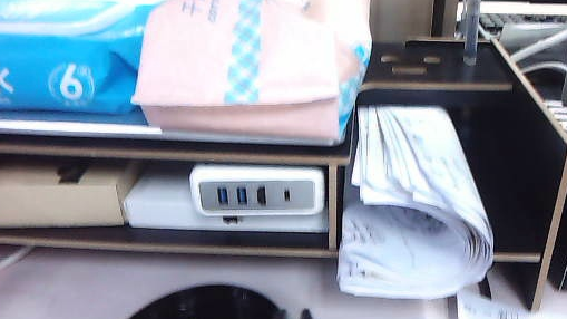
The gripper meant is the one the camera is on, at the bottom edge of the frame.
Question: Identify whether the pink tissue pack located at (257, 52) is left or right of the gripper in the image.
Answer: left

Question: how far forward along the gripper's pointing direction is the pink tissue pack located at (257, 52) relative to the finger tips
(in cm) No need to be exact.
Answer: 18

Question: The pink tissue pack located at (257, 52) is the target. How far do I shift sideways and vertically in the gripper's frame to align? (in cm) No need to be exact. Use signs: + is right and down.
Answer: [-4, 3]

